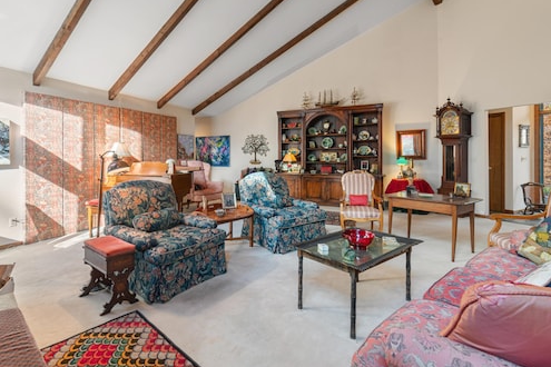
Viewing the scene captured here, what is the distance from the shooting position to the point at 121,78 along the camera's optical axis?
525 cm

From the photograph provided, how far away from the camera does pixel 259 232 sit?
4.17 metres

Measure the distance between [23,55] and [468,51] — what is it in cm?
745

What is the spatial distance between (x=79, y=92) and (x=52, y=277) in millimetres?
3533

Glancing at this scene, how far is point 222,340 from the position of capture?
207cm

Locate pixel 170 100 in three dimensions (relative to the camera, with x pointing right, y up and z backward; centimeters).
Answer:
(-250, 197, -693)

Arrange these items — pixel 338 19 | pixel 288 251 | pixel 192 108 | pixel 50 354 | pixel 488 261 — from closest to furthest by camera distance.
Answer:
pixel 50 354 < pixel 488 261 < pixel 288 251 < pixel 338 19 < pixel 192 108

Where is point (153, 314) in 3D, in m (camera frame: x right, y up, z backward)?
(-1.00, -1.06, -2.38)

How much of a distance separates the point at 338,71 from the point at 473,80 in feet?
8.88

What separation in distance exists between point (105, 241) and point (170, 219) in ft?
2.38

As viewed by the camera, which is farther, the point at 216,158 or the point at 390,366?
the point at 216,158

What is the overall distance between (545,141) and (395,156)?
2988mm

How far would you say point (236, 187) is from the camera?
233 inches

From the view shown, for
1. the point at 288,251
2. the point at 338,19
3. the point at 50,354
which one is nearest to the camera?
the point at 50,354

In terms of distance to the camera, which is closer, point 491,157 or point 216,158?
point 491,157

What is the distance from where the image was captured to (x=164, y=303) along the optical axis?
2557mm

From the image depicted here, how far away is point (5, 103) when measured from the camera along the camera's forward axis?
161 inches

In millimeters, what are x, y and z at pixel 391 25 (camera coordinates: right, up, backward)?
(2451, 3421, -6710)

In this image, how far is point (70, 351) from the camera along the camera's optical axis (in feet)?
6.13

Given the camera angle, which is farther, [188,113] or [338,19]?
[188,113]

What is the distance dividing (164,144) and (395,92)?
5253 millimetres

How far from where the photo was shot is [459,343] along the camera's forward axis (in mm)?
1117

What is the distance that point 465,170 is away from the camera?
6141mm
